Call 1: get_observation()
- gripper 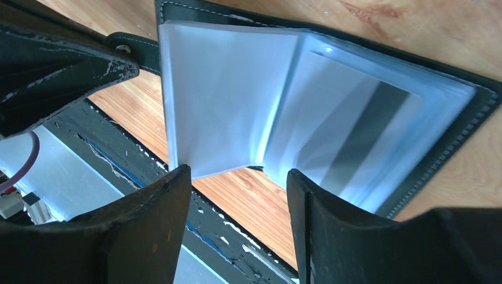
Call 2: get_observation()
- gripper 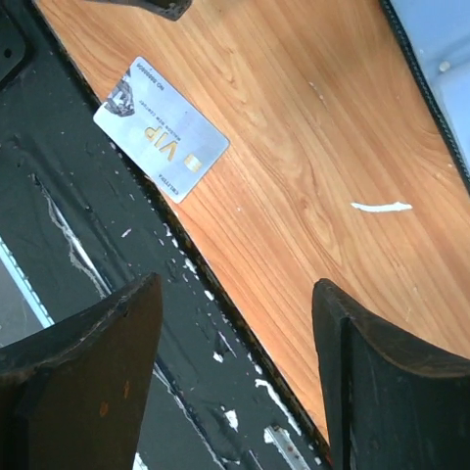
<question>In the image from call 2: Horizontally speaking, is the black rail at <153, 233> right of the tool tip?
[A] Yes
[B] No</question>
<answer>B</answer>
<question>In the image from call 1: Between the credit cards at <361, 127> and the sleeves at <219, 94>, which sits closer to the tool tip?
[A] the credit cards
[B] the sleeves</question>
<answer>B</answer>
